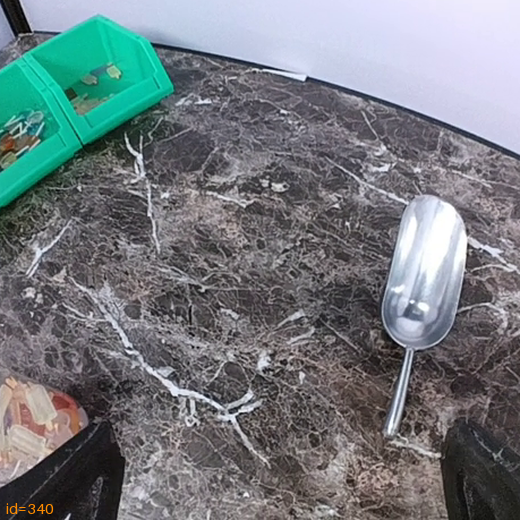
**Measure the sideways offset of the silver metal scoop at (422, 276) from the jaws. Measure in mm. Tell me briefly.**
Estimate: 99 mm to the right.

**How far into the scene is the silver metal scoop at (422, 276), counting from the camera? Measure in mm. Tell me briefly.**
Close to 261 mm.

